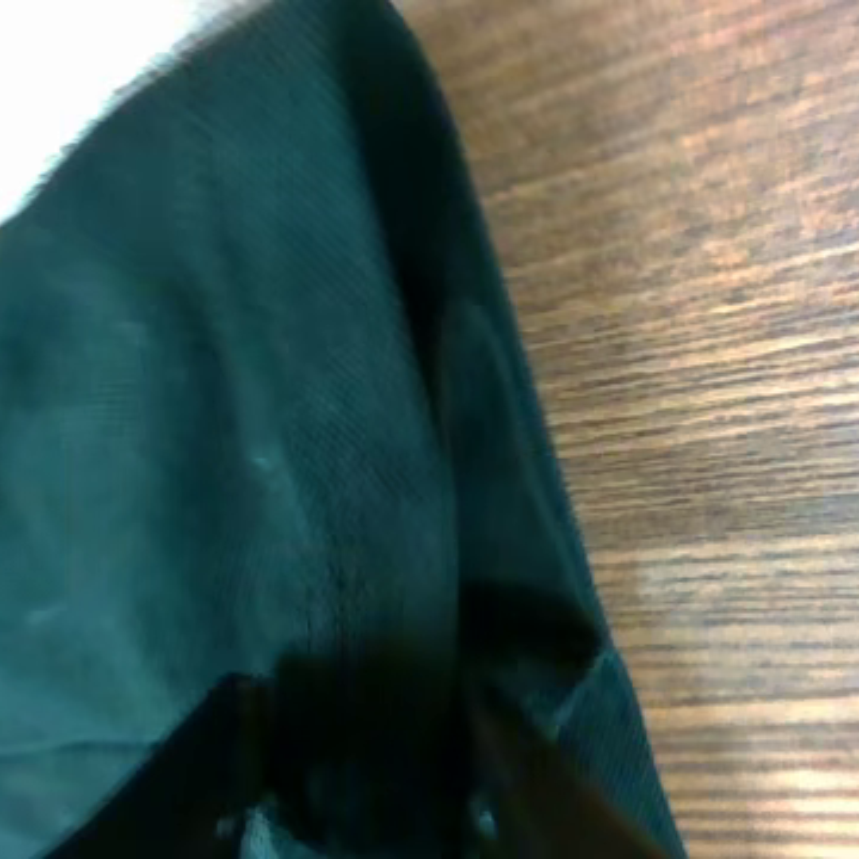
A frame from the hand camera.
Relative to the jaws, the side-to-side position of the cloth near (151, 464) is 3.4 cm to the left.
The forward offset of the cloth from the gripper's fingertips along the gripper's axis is 4.0 cm.
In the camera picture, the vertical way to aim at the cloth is up.
